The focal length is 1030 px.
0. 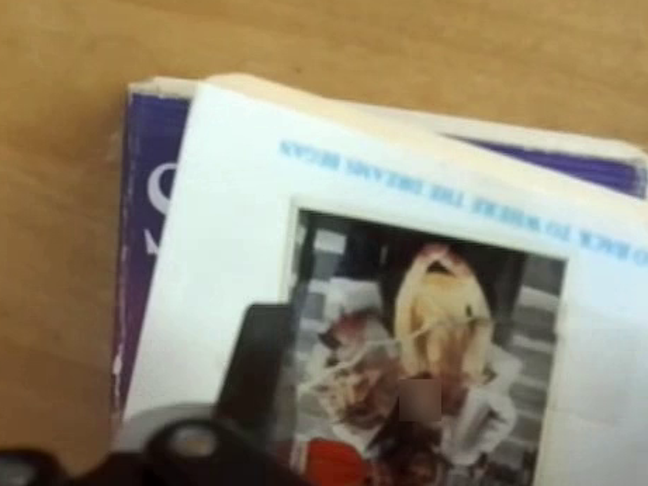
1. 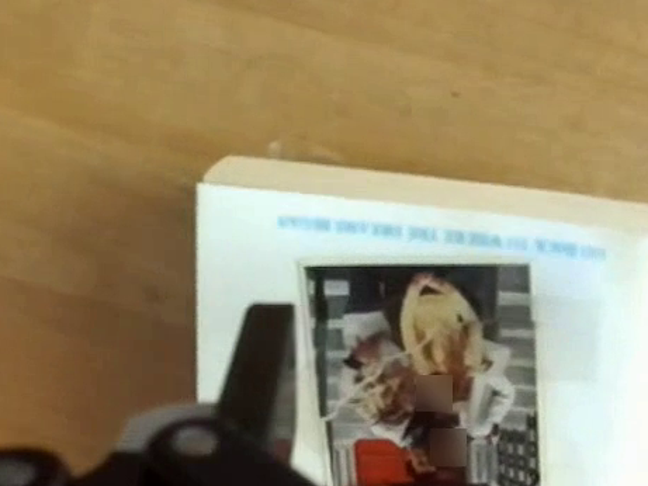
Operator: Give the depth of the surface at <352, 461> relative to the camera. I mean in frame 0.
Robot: 18.8 cm.
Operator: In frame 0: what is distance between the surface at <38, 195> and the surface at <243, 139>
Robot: 9.2 cm.
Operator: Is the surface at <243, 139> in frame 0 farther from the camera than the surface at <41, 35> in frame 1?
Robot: No.
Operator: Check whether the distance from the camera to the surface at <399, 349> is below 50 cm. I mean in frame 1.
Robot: Yes.
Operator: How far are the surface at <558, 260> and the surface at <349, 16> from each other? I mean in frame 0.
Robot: 7.9 cm.
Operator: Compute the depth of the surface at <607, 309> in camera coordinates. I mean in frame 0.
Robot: 16.8 cm.
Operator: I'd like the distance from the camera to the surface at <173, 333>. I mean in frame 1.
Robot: 28.9 cm.
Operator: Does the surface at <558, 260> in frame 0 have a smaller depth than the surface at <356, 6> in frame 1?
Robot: Yes.
